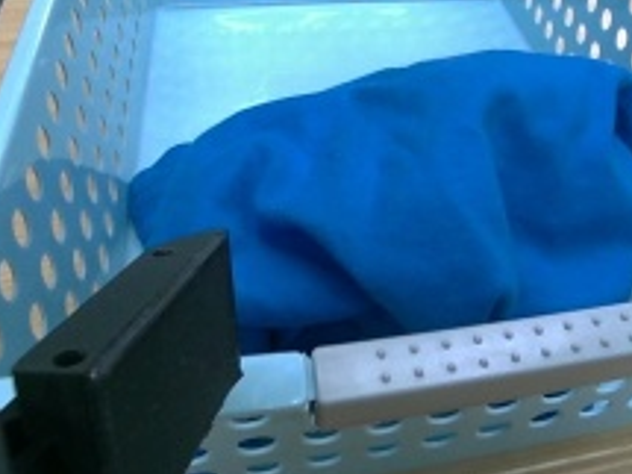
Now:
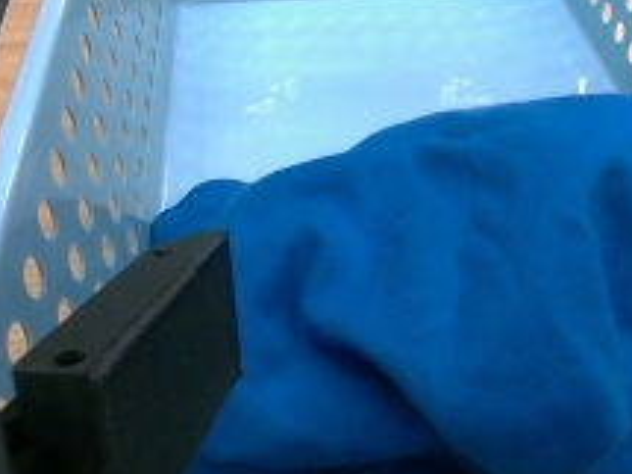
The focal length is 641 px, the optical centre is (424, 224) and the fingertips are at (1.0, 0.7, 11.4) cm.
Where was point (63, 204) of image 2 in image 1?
[47, 172]
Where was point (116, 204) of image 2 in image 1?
[94, 182]
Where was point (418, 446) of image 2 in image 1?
[349, 307]
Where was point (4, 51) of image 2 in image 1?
out of view
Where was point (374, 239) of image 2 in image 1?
[314, 155]
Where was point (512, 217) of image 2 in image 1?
[423, 131]
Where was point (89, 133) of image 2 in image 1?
[71, 119]
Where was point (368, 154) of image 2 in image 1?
[313, 97]
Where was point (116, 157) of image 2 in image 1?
[94, 145]
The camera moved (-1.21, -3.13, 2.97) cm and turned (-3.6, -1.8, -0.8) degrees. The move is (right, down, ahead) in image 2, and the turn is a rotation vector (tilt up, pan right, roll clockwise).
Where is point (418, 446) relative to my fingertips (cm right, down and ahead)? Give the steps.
Same point in image 1: (349, 307)
Lens distortion: small
With the camera's turn undone = (349, 307) rotated by (3.6, 1.8, 0.8) degrees = (369, 265)
Shift in y = 265 − 446 = -181 px
Pixels from centre = 265 − 224 = 41 px
Depth = (focal length × move down − pixels from centre × move ahead) / shift = (641 × (-3.13) − 41 × 2.97) / (-181) = (-2006.33 − 121.77) / (-181) = -2128.1 / (-181) = 11.8 cm
Right of the camera = (x − centre x) × depth / focal length = (418 − 424) × 11.8 / 641 = -0.1 cm
Down from the camera = (y − centre y) × depth / focal length = (446 − 224) × 11.8 / 641 = 4.1 cm
Offset = (right, down, depth) − fingertips = (-0.1, 4.1, 11.8) − (1.0, 0.7, 11.4) = (-1.1, 3.4, 0.4) cm
If I closed now, would that point be between the fingertips? no
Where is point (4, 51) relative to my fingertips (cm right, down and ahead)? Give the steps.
Same point in image 1: out of view, so can't triangulate
Estimated depth ≈ 27.6 cm
Right of the camera ≈ -18.3 cm
Down from the camera ≈ -7.5 cm
Offset = (right, down, depth) − fingertips = (-18.3, -7.5, 27.6) − (1.0, 0.7, 11.4) = (-19.3, -8.2, 16.2) cm
If I closed now, would that point be between the fingertips? no
